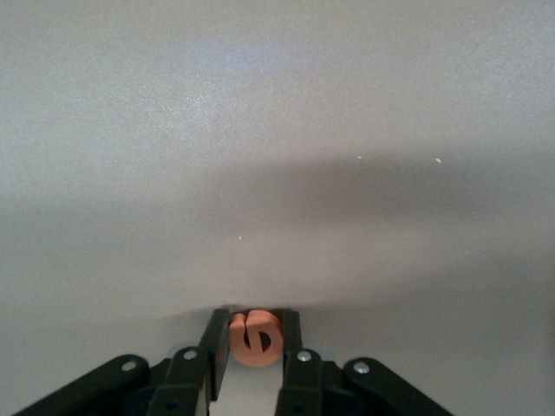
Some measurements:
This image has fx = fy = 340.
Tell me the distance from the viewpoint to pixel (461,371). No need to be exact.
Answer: 16 cm, roughly.
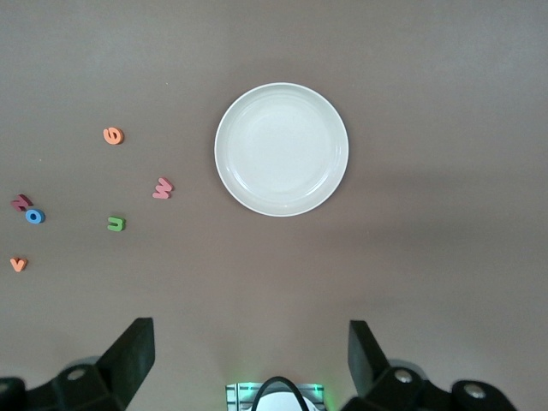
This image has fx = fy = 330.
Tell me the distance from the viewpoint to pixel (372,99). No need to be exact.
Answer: 49 cm, roughly.
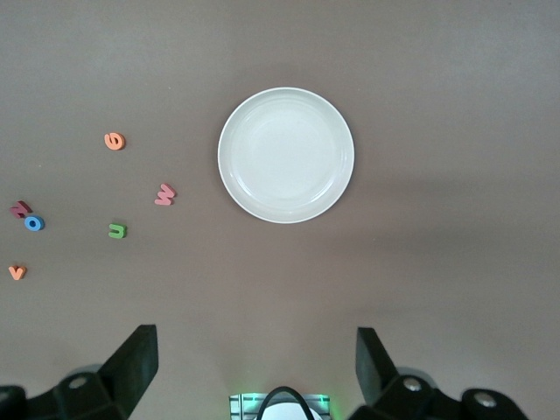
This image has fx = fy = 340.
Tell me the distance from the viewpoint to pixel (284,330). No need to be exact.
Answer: 62 cm, roughly.
